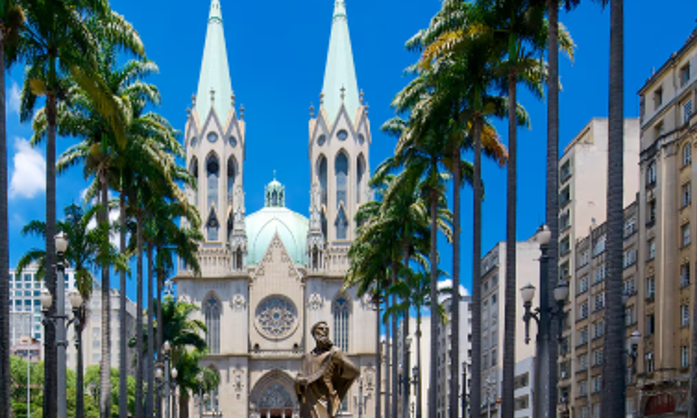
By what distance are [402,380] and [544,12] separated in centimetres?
4371

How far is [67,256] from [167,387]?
19.5 meters

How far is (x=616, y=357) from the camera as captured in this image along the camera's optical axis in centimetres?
2623

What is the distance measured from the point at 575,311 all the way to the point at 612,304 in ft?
183

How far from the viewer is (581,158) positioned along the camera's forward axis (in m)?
81.0

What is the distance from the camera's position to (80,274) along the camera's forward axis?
41.5m

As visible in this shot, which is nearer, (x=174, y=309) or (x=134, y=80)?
(x=134, y=80)

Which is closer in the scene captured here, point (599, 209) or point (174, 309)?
point (174, 309)

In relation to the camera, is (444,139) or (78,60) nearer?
(78,60)

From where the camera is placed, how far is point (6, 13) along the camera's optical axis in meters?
28.4

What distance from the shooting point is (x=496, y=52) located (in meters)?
37.0

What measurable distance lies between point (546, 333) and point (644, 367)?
133 ft

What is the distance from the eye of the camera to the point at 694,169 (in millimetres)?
58951

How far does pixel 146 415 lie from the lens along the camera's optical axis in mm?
53256

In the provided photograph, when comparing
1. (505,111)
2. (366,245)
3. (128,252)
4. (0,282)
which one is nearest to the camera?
(0,282)

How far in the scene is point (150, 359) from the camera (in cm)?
5452

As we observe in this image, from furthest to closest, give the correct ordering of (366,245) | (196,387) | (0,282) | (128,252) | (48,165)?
(196,387), (366,245), (128,252), (48,165), (0,282)

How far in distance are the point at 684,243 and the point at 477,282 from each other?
22192 mm

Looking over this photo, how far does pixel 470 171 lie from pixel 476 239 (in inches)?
300

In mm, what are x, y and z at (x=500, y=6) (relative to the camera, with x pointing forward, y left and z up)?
(35618, -5076, 6805)

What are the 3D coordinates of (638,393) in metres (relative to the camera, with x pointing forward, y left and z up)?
(64.50, -17.41, -11.07)

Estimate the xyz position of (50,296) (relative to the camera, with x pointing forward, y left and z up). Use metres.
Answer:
(27.37, 7.90, -2.34)

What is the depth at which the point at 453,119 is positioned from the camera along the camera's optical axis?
4234 cm
